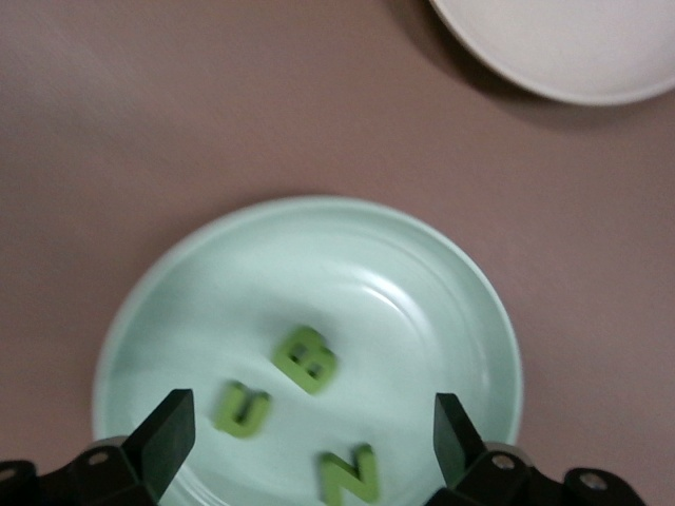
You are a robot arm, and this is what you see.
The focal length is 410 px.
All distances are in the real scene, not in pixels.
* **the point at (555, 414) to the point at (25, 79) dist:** 12.6 in
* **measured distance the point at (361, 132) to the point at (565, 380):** 7.2 in
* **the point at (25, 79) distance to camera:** 6.9 in
